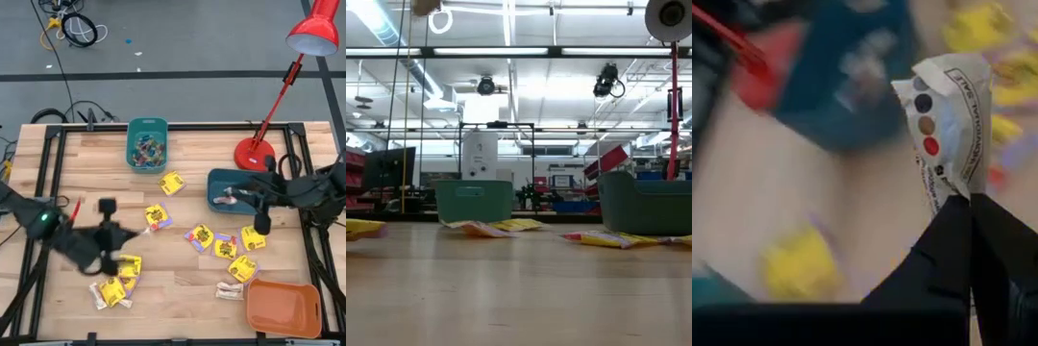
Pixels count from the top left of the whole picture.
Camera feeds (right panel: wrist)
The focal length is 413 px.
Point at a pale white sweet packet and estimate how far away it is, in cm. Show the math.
Location: (947, 140)
Edge pixels: (914, 140), (991, 116)
Apparent span = √((991 - 914)² + (140 - 116)²) = 81 px
Real span ≈ 2.2 cm
Distance from the camera = focal length × real span / apparent span = 413 × 2.2 / 81 = 11.2 cm
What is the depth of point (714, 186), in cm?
53.6
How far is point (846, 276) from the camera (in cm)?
38.4
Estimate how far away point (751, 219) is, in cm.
47.6
